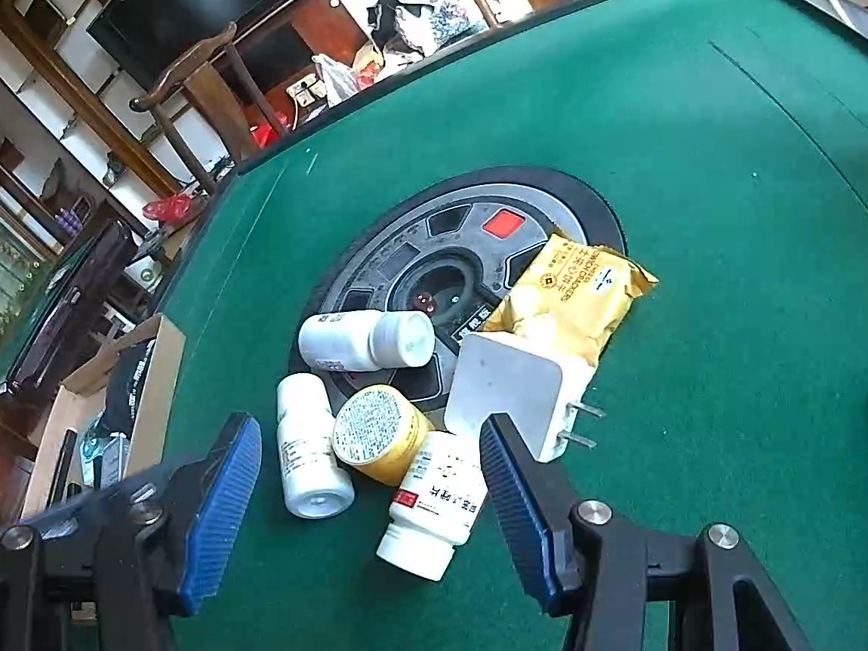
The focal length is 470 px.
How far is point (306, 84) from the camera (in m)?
2.230
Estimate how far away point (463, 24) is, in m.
1.572
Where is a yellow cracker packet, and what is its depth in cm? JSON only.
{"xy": [573, 294], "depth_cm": 19.1}
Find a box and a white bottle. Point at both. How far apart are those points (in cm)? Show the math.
Box: pixel (82, 393), depth ≈ 49.3 cm
White bottle: pixel (364, 337), depth ≈ 24.6 cm
Gap in the image plane ≈ 36.7 cm
Depth gap = 49.3 - 24.6 = 24.7 cm
Distance = √(gap in the image plane² + depth gap²) = √(36.7² + 24.7²) = 44.2 cm
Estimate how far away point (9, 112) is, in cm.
249.3
